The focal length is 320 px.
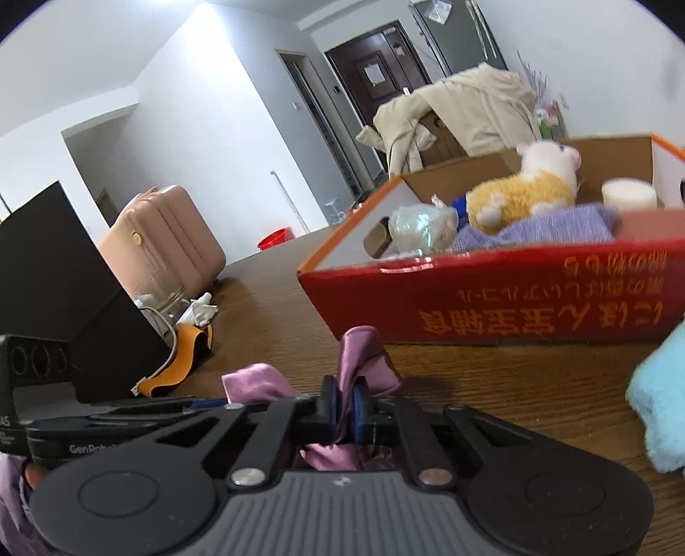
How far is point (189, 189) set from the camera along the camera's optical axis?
2.94 m

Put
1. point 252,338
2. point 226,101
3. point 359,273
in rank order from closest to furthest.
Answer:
1. point 359,273
2. point 252,338
3. point 226,101

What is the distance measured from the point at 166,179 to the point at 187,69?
4.223 feet

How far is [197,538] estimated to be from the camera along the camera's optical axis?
0.115 feet

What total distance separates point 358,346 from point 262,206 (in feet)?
9.89

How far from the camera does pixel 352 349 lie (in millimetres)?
141

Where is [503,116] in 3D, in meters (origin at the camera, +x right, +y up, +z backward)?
(0.449, 0.545, -0.701)

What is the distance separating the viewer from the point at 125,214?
466 millimetres

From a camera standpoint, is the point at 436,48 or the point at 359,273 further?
the point at 436,48

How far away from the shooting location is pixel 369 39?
3.17 m

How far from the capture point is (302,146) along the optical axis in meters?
2.67

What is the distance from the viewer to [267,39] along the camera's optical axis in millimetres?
2383

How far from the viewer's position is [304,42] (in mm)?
3120

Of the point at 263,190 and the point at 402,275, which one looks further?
the point at 263,190

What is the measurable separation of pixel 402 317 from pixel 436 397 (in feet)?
0.19

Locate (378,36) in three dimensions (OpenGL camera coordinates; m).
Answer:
(0.452, 3.683, -3.119)

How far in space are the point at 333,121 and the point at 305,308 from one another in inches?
156.71

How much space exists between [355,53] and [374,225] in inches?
181.55

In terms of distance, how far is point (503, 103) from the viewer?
68.1 cm

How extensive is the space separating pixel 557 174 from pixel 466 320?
164mm

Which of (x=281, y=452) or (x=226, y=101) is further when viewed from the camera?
(x=226, y=101)

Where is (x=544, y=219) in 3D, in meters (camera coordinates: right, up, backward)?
(0.136, 0.061, -0.180)

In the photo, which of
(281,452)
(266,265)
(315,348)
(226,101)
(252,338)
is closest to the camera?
(281,452)
